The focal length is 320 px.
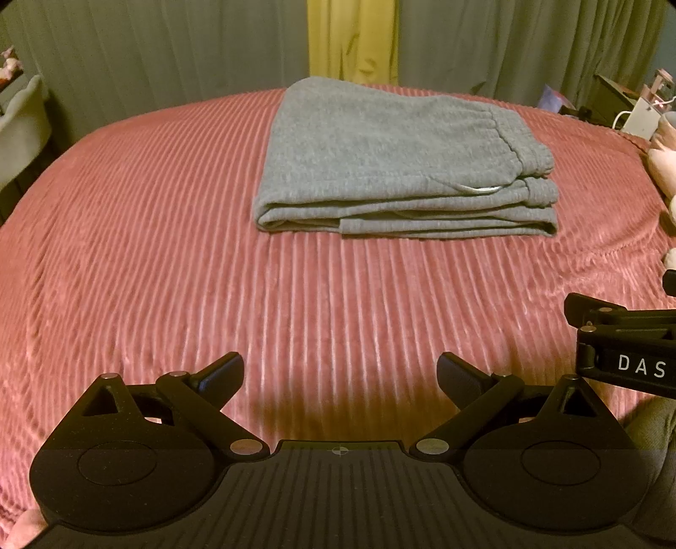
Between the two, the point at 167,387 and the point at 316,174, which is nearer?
the point at 167,387

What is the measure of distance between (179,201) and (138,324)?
0.511ft

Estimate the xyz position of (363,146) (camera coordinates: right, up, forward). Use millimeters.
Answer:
(23, 132, 296)

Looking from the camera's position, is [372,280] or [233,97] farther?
[233,97]

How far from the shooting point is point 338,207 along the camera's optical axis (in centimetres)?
26.9

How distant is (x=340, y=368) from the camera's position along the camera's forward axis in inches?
9.02

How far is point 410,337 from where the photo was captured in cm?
24.1

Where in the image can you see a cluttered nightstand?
(633, 109)

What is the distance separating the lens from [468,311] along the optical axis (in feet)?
0.828

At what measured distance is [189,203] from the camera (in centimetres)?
32.1

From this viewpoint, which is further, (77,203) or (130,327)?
(77,203)

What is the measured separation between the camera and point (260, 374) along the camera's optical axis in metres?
0.227

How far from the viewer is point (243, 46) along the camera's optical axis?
862 mm

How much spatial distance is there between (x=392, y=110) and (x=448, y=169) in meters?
0.130

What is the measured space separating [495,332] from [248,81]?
119.7 cm

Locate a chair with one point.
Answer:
[21, 122]

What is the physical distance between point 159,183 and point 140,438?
1.246 ft

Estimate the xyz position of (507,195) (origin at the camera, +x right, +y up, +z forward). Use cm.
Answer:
(16.1, 8.0, 26.5)

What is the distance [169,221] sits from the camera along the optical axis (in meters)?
0.310

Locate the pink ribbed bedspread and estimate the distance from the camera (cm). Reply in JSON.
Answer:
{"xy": [169, 253], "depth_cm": 28.6}
